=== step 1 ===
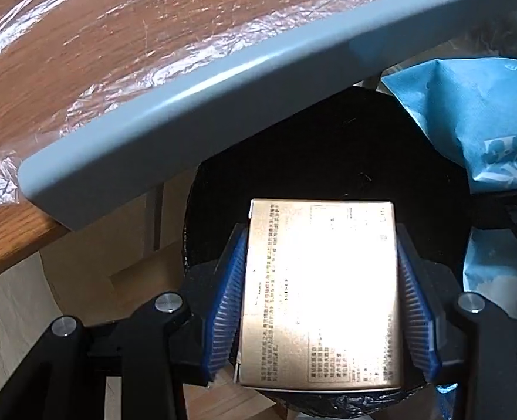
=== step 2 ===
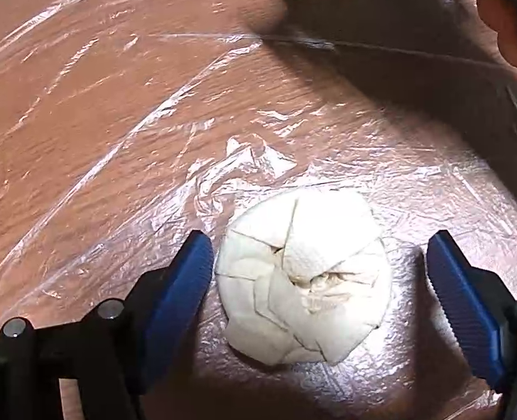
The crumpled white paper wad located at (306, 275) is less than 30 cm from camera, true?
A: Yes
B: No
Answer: A
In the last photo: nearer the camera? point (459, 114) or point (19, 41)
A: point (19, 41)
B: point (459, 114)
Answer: B
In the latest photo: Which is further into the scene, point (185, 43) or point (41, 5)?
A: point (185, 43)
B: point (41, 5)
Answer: B
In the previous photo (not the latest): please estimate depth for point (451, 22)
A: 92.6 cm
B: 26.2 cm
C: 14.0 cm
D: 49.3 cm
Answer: C
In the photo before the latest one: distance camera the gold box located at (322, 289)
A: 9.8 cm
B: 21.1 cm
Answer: A
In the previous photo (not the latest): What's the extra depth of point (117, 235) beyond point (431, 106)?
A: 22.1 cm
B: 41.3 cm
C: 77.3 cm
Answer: C
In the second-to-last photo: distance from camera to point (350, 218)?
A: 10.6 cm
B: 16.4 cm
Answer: A
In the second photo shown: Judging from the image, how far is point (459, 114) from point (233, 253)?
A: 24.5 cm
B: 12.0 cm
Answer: B
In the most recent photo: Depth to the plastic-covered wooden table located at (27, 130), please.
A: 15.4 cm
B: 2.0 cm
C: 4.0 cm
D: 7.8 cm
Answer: A
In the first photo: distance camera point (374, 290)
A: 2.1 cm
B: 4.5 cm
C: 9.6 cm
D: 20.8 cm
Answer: C
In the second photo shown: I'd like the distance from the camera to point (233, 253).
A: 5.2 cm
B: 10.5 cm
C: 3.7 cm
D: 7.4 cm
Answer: B
